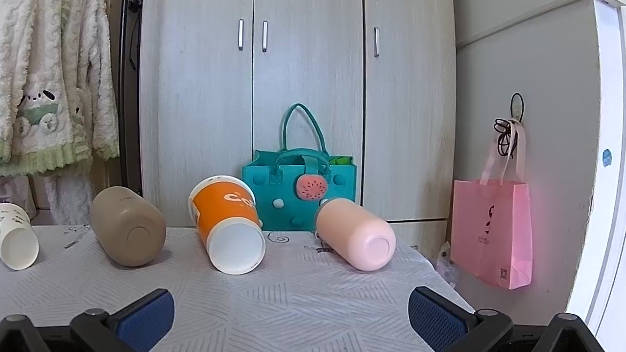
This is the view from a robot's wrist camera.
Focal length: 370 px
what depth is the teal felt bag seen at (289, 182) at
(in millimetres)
932 millimetres
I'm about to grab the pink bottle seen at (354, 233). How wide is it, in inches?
2.2 inches
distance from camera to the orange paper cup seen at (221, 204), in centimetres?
39.8 centimetres
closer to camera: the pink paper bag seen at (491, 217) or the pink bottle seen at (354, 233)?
the pink bottle
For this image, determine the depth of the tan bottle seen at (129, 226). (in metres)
0.357 metres
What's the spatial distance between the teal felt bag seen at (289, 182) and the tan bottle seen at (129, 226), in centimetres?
60.6 centimetres
